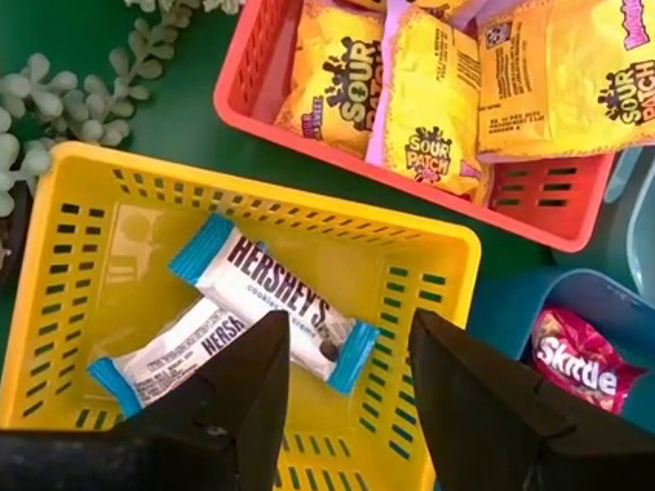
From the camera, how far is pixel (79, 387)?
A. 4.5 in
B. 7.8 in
B. 7.8 in

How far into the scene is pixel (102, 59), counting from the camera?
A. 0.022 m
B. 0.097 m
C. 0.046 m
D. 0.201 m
D. 0.201 m

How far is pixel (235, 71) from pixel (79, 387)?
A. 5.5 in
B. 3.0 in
A. 5.5 in

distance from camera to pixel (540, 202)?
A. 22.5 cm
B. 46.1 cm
A. 22.5 cm

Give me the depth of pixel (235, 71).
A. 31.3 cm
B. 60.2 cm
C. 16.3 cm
C. 16.3 cm

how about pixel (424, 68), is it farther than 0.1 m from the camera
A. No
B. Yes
B. Yes

